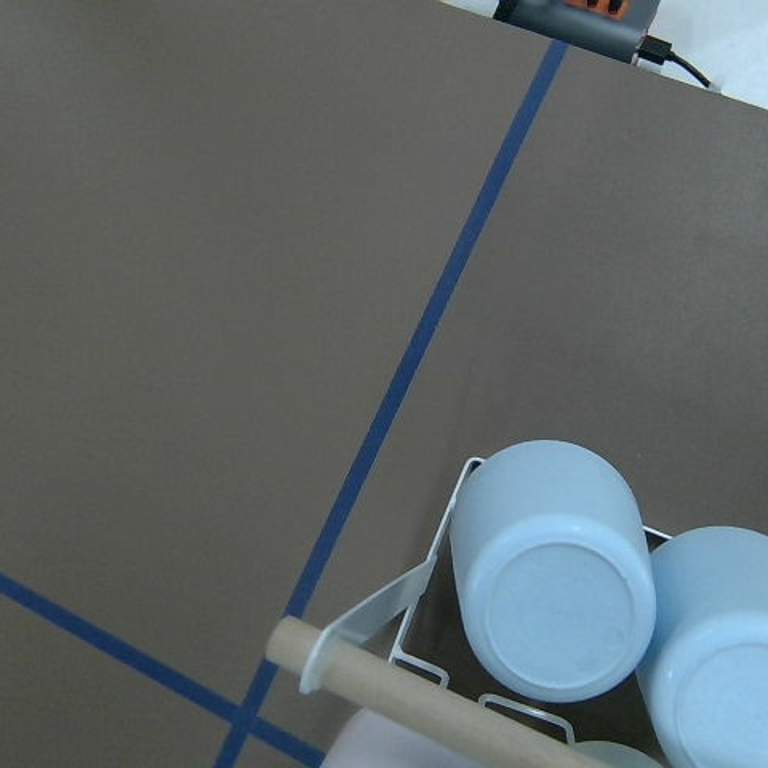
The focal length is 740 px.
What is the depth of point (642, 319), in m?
0.381
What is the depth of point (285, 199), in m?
0.418
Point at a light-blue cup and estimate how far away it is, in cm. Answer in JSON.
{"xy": [549, 544], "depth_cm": 21.6}
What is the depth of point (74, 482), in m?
0.413
